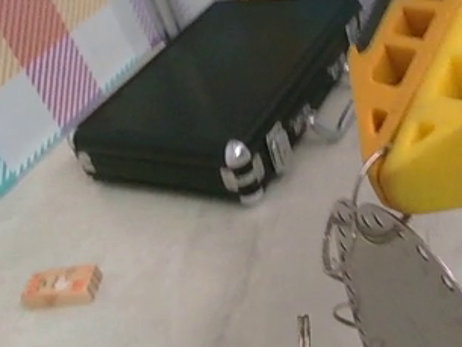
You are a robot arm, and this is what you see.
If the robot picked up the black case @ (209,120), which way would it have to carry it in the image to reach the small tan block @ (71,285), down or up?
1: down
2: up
1
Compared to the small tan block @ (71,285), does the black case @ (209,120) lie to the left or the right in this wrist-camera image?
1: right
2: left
1
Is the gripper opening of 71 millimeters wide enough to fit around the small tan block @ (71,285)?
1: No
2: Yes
2
